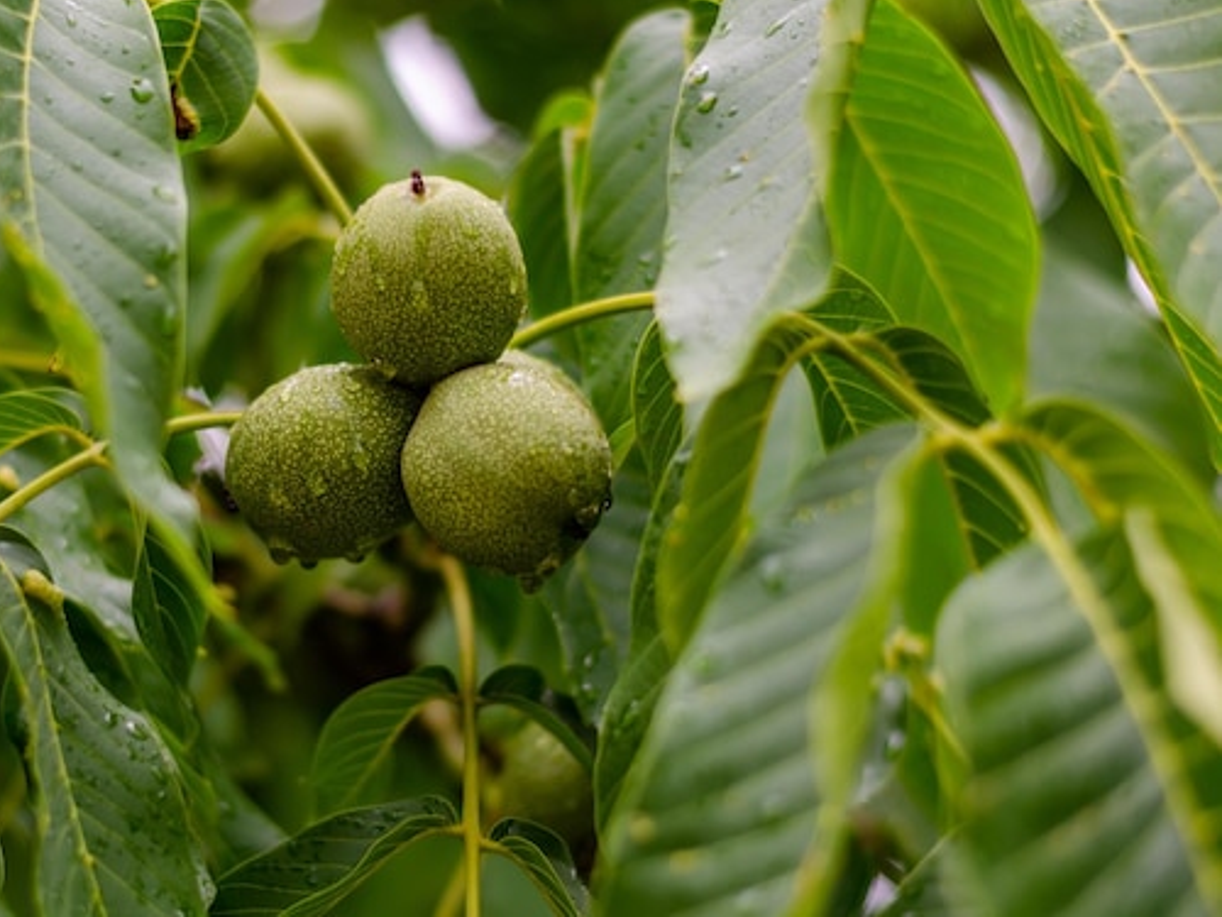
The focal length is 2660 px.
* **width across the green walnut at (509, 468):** 4 cm
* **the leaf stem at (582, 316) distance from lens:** 61 cm
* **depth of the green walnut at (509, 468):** 55 cm
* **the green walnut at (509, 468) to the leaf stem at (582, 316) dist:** 7 cm
